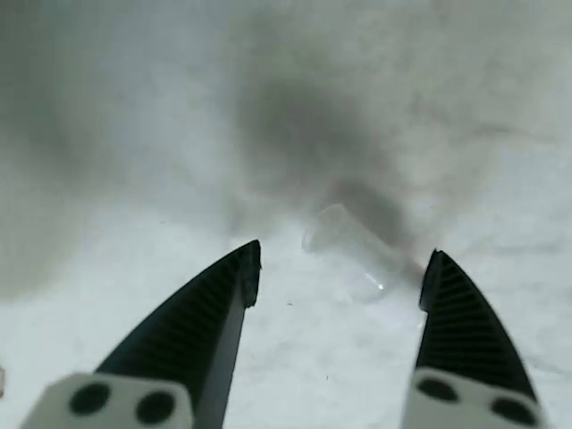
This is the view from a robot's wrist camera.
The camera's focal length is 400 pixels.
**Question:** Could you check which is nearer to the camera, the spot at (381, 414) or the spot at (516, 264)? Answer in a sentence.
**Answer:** That would be the spot at (516, 264).

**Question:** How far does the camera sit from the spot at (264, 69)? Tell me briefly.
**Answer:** About 0.126 m.

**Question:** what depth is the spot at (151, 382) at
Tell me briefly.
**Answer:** 0.078 m or so.

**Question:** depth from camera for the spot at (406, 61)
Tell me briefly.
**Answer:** About 0.126 m.

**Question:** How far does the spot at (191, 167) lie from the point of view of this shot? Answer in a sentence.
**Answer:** I'd say 0.140 m.

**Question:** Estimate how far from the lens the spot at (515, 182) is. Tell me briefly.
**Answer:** Around 0.145 m.

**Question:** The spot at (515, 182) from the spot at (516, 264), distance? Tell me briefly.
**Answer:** Estimated: 0.036 m.

